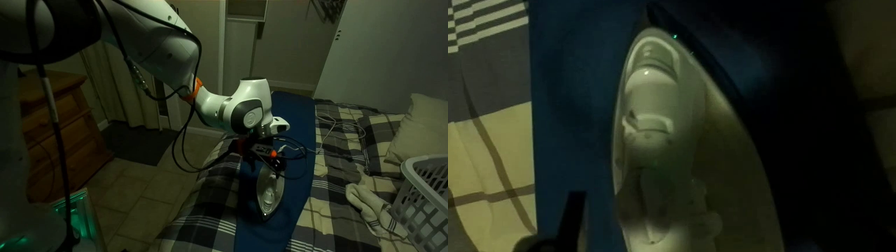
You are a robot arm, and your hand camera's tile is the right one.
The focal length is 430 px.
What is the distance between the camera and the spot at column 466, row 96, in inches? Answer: 13.9 inches
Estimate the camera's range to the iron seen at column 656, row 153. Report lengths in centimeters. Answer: 20.5 centimeters
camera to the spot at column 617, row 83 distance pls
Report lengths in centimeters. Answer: 31.0 centimeters
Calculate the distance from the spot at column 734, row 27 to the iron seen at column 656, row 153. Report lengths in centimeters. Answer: 12.6 centimeters
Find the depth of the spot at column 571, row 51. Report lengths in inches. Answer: 12.2 inches
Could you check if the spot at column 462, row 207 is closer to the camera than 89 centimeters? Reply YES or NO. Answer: YES
